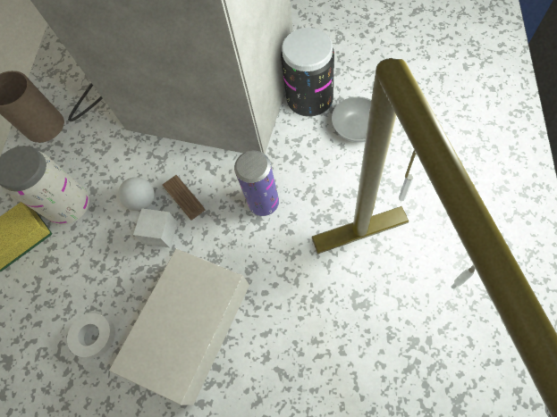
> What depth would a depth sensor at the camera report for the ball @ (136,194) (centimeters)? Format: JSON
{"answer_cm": 74.2}
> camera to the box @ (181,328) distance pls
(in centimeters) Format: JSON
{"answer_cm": 63.7}
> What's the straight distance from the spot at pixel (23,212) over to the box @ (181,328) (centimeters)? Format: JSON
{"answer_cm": 34.8}
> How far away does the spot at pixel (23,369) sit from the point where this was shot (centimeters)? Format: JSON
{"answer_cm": 70.1}
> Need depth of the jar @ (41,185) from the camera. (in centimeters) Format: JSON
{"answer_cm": 68.1}
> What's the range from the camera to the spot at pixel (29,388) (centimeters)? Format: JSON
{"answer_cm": 68.8}
